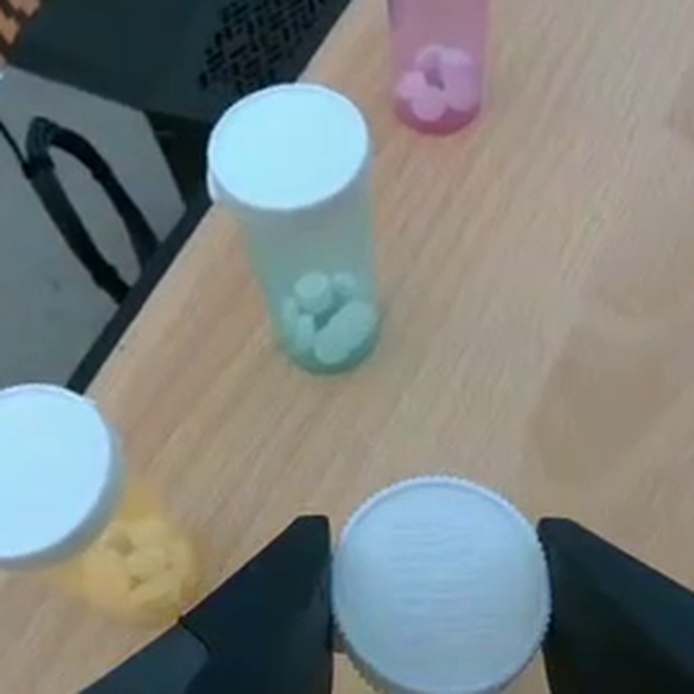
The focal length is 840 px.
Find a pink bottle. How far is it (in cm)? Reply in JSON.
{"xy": [433, 102], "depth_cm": 20.8}
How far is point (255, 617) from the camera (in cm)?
7.8
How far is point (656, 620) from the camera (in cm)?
7.6
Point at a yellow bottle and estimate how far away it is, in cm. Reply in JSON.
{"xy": [42, 508], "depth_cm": 11.5}
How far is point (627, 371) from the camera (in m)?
0.182
